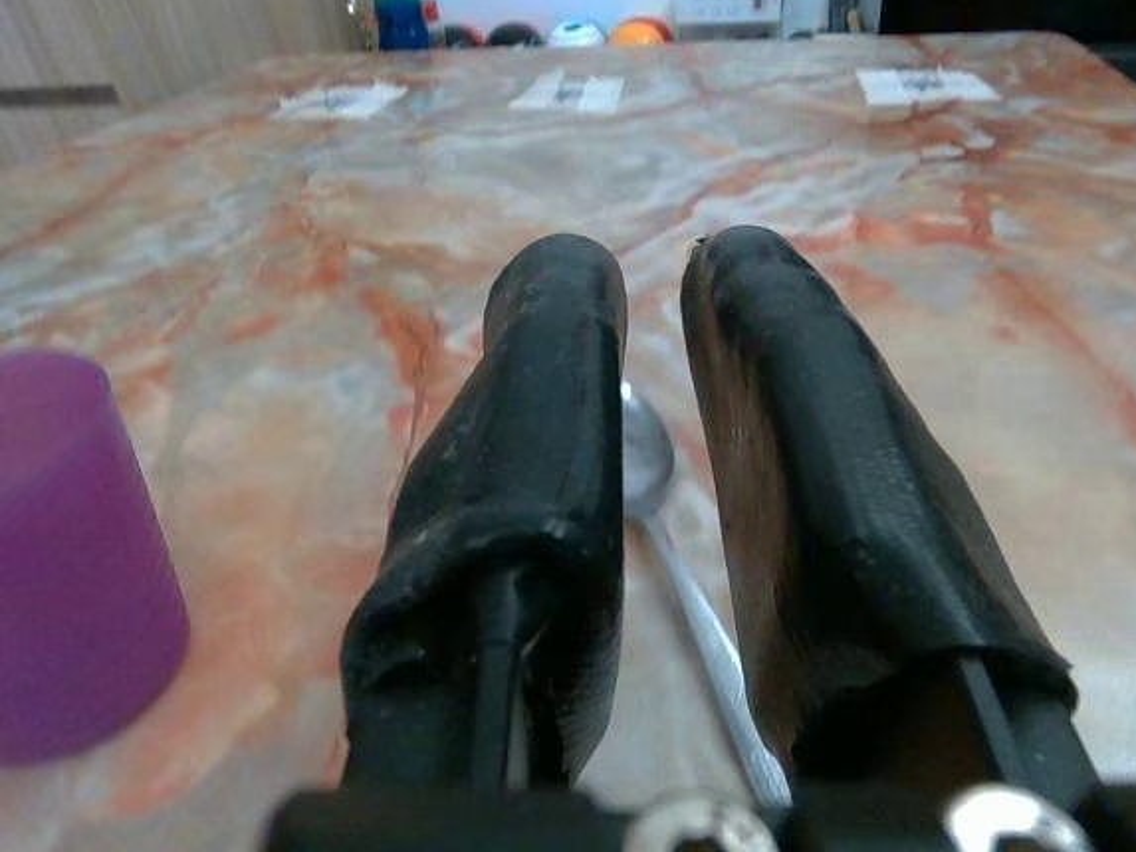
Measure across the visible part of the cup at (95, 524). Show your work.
True size: about 9.7 cm
Edges: (95, 363), (95, 745)
Size in pixels = 745 - 363 = 382 px
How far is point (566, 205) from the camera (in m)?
0.496
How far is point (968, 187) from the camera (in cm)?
48.3
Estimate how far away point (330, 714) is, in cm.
20.7
